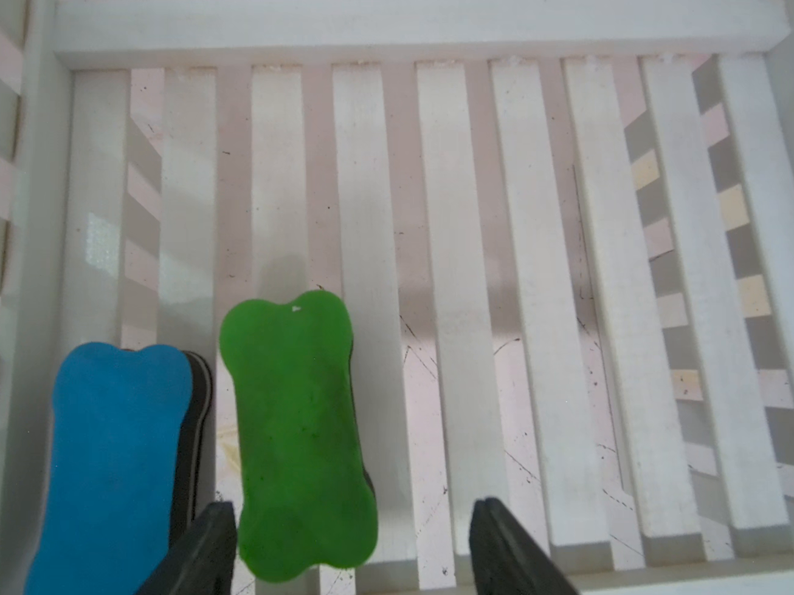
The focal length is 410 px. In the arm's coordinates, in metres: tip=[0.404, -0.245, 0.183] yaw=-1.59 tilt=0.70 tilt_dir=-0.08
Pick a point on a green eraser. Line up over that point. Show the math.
Green eraser: pixel (296, 436)
Going straight down, the gripper lands at: (351, 507)
Offset right in the picture ≈ -0.015 m
Offset up in the picture ≈ 0.017 m
Picture right, in the arm's axes = (cos(yaw), sin(yaw)) = (cos(-1.59), sin(-1.59)) = (-0.019, -1.000)
Picture up, in the arm's axes = (-sin(yaw), cos(yaw)) = (1.000, -0.019)
Move = offset right * picture right + offset up * picture up = -0.015 * (-0.019, -1.000) + 0.017 * (1.000, -0.019) = (0.017, 0.015) m
New position = tip + move = (0.404, -0.245) + (0.017, 0.015) = (0.421, -0.230) m
Distance to move = sqrt(0.017^2 + 0.015^2) = 0.023 m
Already lined up (within 0.02 m)? 0.023 >= 0.02, so no
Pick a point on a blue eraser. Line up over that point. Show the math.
Blue eraser: pixel (111, 486)
Going straight down, the gripper lands at: (351, 507)
Offset right in the picture ≈ -0.064 m
Offset up in the picture ≈ 0.005 m
Picture right, in the arm's axes = (cos(yaw), sin(yaw)) = (cos(-1.59), sin(-1.59)) = (-0.019, -1.000)
Picture up, in the arm's axes = (-sin(yaw), cos(yaw)) = (1.000, -0.019)
Move = offset right * picture right + offset up * picture up = -0.064 * (-0.019, -1.000) + 0.005 * (1.000, -0.019) = (0.006, 0.064) m
New position = tip + move = (0.404, -0.245) + (0.006, 0.064) = (0.410, -0.181) m
Distance to move = sqrt(0.006^2 + 0.064^2) = 0.064 m
Already lined up (within 0.02 m)? 0.064 >= 0.02, so no
